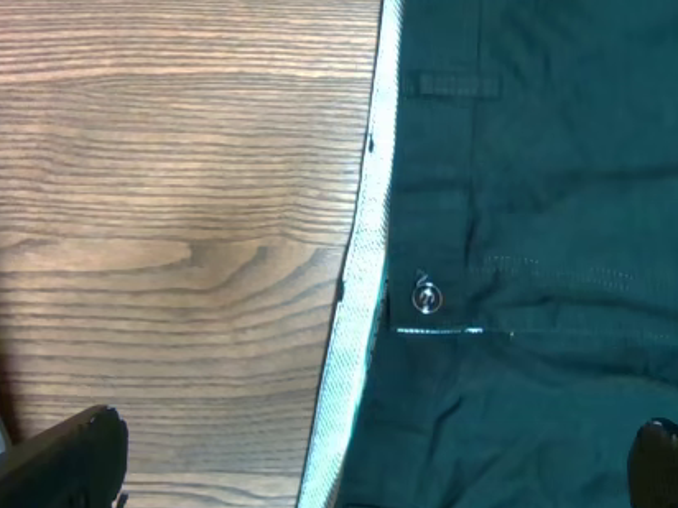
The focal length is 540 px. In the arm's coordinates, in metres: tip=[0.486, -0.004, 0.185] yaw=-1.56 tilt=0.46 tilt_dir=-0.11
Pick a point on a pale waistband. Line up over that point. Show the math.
Pale waistband: pixel (356, 313)
Going straight down, the gripper lands at: (359, 312)
Offset right in the picture ≈ -0.002 m
Offset up in the picture ≈ 0.000 m
Picture right, in the arm's axes = (cos(yaw), sin(yaw)) = (cos(-1.56), sin(-1.56)) = (0.011, -1.000)
Picture up, in the arm's axes = (-sin(yaw), cos(yaw)) = (1.000, 0.011)
Move = offset right × picture right + offset up × picture up = -0.002 × (0.011, -1.000) + 0.000 × (1.000, 0.011) = (0.000, 0.002) m
New position = tip + move = (0.486, -0.004) + (0.000, 0.002) = (0.486, -0.002) m
Length of the move = √(0.000² + 0.002²) = 0.002 m
Lined up to begin with (within 0.02 m)? 0.002 < 0.02, so yes
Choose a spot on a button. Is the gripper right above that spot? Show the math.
Button: pixel (427, 296)
Going straight down, the gripper lands at: (359, 312)
Offset right in the picture ≈ 0.036 m
Offset up in the picture ≈ 0.009 m
Picture right, in the arm's axes = (cos(yaw), sin(yaw)) = (cos(-1.56), sin(-1.56)) = (0.011, -1.000)
Picture up, in the arm's axes = (-sin(yaw), cos(yaw)) = (1.000, 0.011)
Move = offset right × picture right + offset up × picture up = 0.036 × (0.011, -1.000) + 0.009 × (1.000, 0.011) = (0.009, -0.036) m
New position = tip + move = (0.486, -0.004) + (0.009, -0.036) = (0.495, -0.040) m
Length of the move = √(0.009² + (-0.036)²) = 0.037 m
Lined up (within 0.02 m)? 0.037 ≥ 0.02, so no
